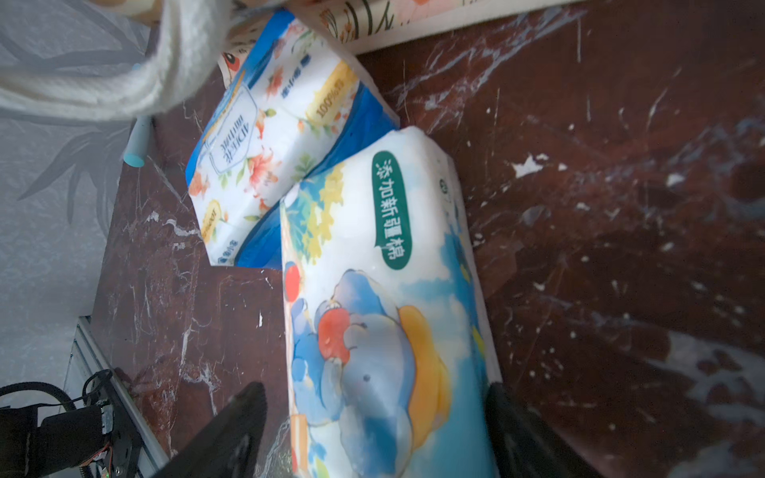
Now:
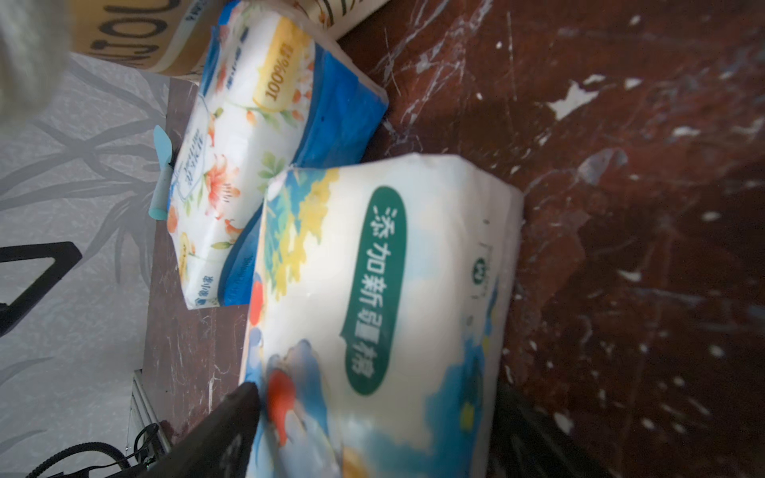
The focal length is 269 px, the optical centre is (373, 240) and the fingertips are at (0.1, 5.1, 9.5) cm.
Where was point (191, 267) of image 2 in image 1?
[220, 231]
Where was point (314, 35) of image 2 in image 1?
[360, 76]
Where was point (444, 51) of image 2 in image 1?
[449, 99]
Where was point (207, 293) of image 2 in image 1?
[230, 254]
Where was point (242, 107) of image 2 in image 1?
[294, 117]
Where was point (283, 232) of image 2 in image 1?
[309, 217]
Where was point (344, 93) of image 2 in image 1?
[370, 118]
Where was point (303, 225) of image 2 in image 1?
[326, 202]
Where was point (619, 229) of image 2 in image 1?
[538, 257]
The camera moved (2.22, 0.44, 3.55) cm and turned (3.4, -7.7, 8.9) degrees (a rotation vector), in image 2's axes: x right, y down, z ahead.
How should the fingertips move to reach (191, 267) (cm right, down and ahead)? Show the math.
In image 1: (220, 231)
Lens distortion: small
With the camera's turn undone = (220, 231) rotated by (-3.4, 7.7, -8.9) degrees = (266, 267)
Disparity in x = 266 - 191 = 75 px
Pixels from centre = 266 - 373 = -107 px
Depth = (focal length * move right - pixels from centre * move ahead) / disparity = (269 * 2.22 - (-107) * 3.55) / 75 = (597.18 - (-379.85)) / 75 = 977.03 / 75 = 13.0 cm
Right of the camera = (x - centre x) * depth / focal length = (191 - 373) * 13.0 / 269 = -8.8 cm
Down from the camera = (y - centre y) * depth / focal length = (267 - 240) * 13.0 / 269 = 1.3 cm
From the fingertips = (right, down, depth) - fingertips = (-8.8, 1.3, 13.0) - (0.1, 5.1, 9.5) = (-8.9, -3.8, 3.5) cm
If I closed now, would that point be between the fingertips? no
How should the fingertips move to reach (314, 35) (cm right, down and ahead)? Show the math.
In image 1: (360, 76)
Lens distortion: small
With the camera's turn undone = (360, 76) rotated by (-3.4, 7.7, -8.9) degrees = (373, 99)
Disparity in y = 99 - 35 = 64 px
Pixels from centre = 99 - 240 = -141 px
Depth = (focal length * move down - pixels from centre * move ahead) / disparity = (269 * 0.44 - (-141) * 3.55) / 64 = (118.36 - (-500.55)) / 64 = 618.91 / 64 = 9.7 cm
Right of the camera: about -2.1 cm
Down from the camera: about -6.9 cm
From the fingertips = (right, down, depth) - fingertips = (-2.1, -6.9, 9.7) - (0.1, 5.1, 9.5) = (-2.2, -12.0, 0.2) cm
If I closed now, would that point be between the fingertips? no
